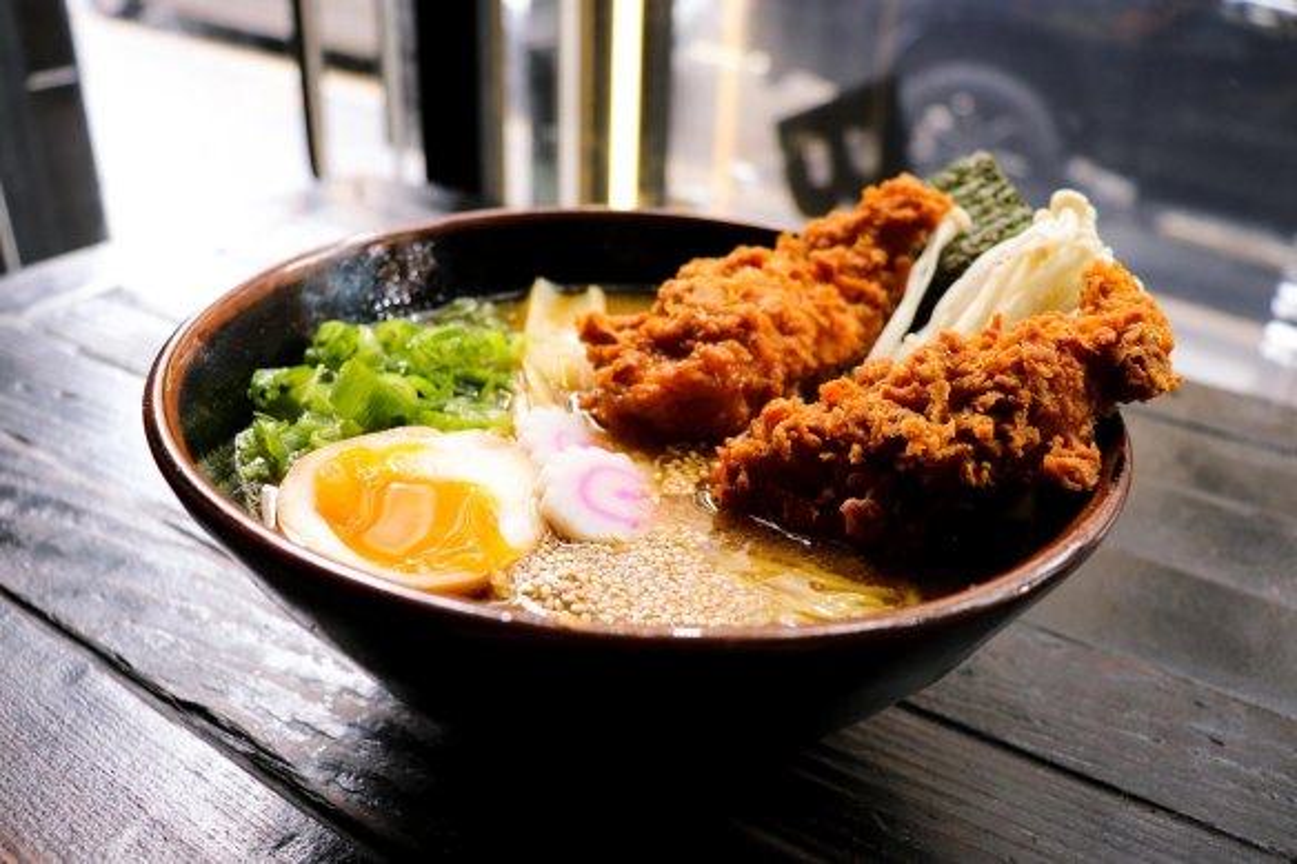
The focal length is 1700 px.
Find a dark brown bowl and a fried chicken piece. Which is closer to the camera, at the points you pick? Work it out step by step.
Dark brown bowl: at (518, 645), depth: about 29.8 cm
Fried chicken piece: at (951, 423), depth: about 36.0 cm
Comparison: 29.8 < 36.0
Closer to the camera: dark brown bowl
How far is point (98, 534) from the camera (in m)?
0.43
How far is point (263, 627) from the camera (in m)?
0.40
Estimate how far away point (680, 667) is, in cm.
29.9
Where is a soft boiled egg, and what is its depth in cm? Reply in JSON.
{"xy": [416, 505], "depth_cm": 37.4}
